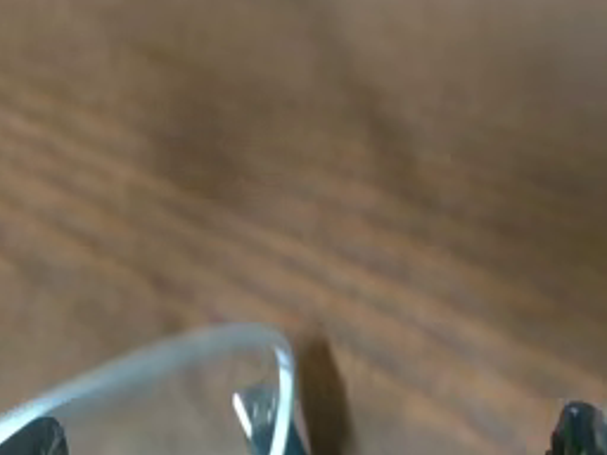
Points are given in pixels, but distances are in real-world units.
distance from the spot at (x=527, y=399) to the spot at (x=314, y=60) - 143 mm
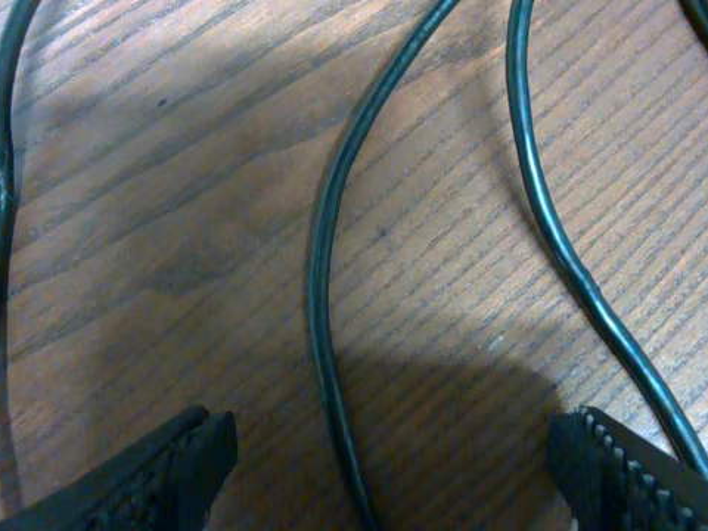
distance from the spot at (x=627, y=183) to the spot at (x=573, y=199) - 14 mm
